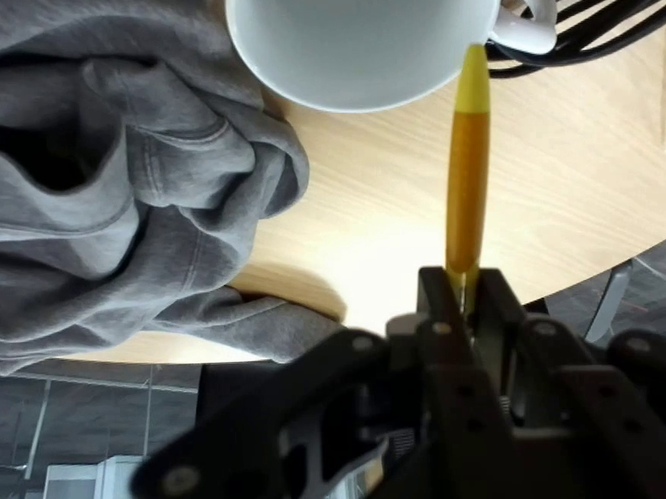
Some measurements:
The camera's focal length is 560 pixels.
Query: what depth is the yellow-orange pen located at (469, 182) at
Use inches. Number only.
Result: 6
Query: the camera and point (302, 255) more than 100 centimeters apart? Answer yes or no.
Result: no
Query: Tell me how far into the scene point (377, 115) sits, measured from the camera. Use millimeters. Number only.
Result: 377
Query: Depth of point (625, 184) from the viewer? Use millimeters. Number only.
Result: 483
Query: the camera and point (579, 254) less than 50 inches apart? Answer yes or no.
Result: yes
